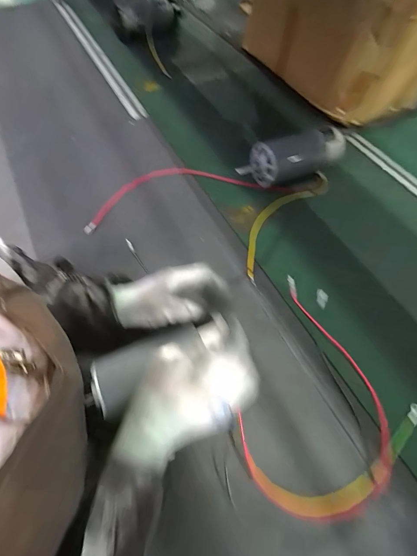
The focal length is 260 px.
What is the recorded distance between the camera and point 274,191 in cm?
55.1

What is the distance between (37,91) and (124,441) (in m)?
0.860

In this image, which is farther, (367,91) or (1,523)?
(367,91)

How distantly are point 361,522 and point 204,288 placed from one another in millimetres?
328

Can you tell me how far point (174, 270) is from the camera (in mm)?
313

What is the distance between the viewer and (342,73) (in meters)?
0.823

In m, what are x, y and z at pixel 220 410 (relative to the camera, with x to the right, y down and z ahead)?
(0.010, 0.116, 0.223)

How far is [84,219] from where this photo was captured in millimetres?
657

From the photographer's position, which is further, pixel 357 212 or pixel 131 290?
pixel 357 212

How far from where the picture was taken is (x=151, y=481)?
0.677 ft

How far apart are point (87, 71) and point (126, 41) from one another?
21.2cm

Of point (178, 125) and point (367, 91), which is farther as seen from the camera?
point (178, 125)

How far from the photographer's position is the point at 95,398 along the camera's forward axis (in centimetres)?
28.8

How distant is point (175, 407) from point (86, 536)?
10.8 centimetres

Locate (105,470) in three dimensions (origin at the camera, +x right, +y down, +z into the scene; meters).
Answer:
(-0.084, 0.157, 0.201)

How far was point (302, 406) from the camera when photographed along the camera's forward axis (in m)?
0.349

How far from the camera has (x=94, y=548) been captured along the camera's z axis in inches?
7.03

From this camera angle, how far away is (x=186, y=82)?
0.789 m

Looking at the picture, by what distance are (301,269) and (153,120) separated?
53.5cm

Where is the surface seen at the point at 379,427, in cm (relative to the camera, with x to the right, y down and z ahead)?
(22.1, 19.5, 34.2)

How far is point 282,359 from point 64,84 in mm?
896

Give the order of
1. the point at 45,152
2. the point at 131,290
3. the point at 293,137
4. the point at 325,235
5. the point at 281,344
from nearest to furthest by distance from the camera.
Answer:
the point at 131,290, the point at 281,344, the point at 325,235, the point at 293,137, the point at 45,152

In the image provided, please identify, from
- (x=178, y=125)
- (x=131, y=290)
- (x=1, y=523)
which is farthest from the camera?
(x=178, y=125)
